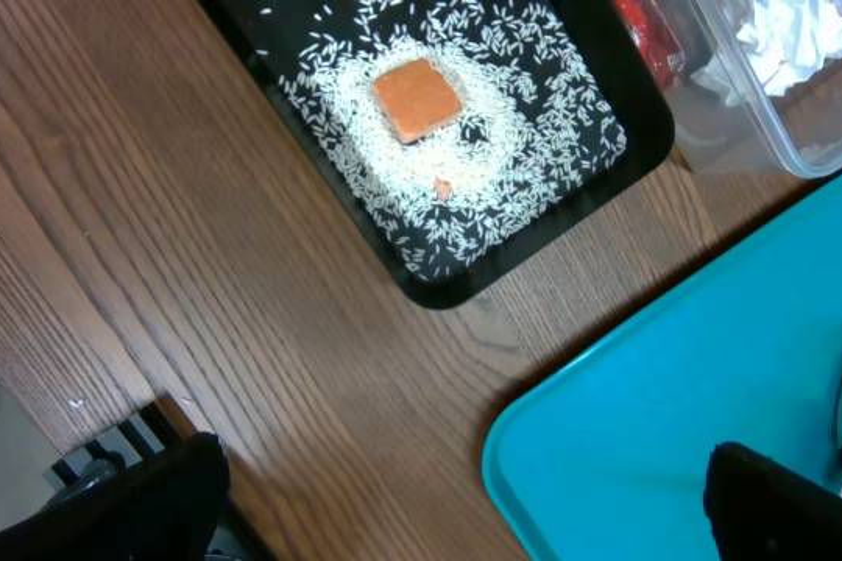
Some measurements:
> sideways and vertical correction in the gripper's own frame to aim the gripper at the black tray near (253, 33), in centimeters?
Left by 12.1 cm and up by 7.4 cm.
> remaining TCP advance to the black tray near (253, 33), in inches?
Approx. 9.7 in.
